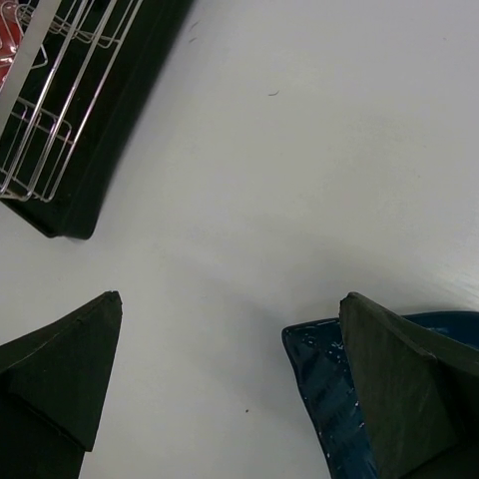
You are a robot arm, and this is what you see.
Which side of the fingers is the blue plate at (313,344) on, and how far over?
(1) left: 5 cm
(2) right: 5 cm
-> (2)
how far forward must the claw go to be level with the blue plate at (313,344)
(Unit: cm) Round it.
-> 4 cm
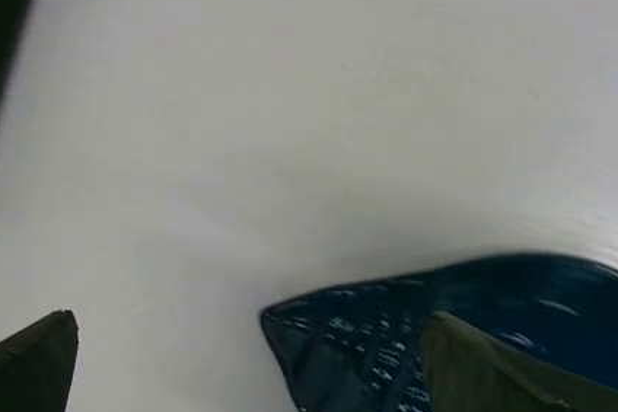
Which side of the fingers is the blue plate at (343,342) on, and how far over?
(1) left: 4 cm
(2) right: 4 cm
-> (2)
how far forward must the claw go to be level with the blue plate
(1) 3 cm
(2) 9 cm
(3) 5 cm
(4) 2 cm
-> (3)
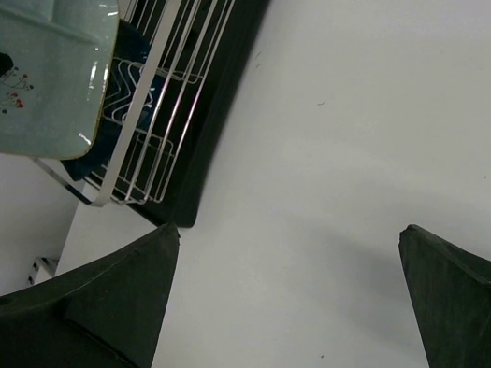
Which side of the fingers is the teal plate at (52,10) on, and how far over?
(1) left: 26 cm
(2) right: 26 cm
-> (1)
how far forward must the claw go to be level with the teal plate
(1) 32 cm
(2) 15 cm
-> (1)
